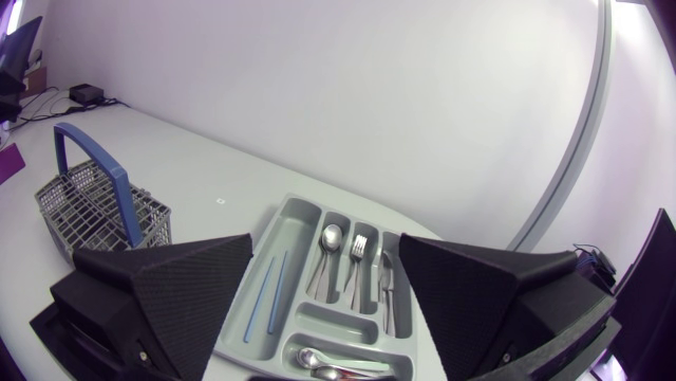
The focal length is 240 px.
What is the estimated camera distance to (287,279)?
38.2 cm

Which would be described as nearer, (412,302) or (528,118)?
(412,302)

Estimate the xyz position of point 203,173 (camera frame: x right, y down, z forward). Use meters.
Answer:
(-0.320, -0.014, 0.558)

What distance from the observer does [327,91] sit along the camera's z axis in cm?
63.7

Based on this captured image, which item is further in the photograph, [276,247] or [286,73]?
[286,73]

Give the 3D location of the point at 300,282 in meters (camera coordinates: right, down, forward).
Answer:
(-0.041, 0.154, 0.333)

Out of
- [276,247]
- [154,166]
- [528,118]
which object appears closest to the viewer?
[276,247]

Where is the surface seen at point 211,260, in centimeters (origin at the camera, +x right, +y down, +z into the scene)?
(-4.1, 2.9, 7.3)

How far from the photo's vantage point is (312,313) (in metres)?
0.314

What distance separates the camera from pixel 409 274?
99 millimetres

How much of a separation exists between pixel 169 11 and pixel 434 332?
1005 millimetres

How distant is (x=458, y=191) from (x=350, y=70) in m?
0.508

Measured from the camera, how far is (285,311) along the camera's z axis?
0.319 metres

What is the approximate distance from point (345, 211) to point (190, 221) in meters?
0.388

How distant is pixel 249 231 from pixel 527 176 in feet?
2.944

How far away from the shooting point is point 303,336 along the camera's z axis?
267 millimetres

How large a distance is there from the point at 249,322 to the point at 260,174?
0.432 meters

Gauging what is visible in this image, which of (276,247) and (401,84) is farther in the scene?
(401,84)

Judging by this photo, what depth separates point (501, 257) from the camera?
0.057 metres

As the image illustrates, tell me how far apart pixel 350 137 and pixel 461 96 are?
13.86 inches

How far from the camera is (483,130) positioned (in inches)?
24.21

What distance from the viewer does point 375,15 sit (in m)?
0.526

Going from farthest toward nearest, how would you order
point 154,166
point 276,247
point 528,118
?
point 528,118 > point 154,166 > point 276,247
